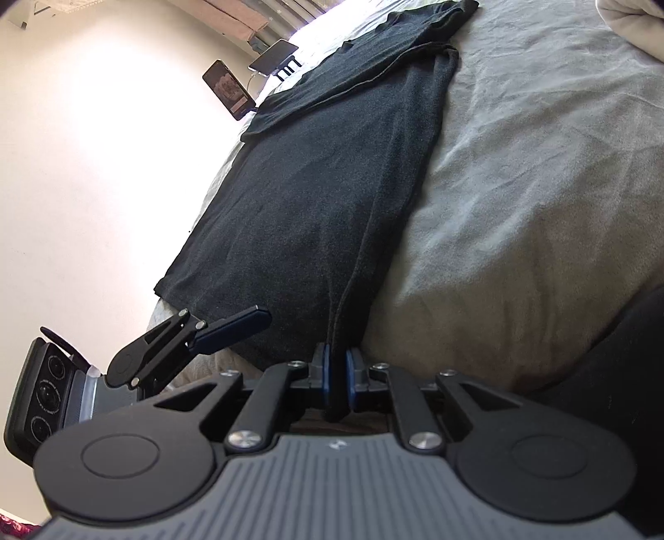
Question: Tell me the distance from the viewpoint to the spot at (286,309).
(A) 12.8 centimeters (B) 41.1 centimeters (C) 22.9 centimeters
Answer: (C)

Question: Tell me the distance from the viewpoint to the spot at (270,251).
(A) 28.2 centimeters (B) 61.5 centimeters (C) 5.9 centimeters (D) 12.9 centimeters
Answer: (A)

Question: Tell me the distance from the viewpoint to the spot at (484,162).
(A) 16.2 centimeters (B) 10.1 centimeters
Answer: (A)

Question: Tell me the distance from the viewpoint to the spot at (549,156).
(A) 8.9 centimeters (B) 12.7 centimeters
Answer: (B)

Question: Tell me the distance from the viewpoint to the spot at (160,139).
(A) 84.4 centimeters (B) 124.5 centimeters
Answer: (B)

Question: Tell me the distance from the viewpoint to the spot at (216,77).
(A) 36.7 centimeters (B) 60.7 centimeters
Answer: (B)

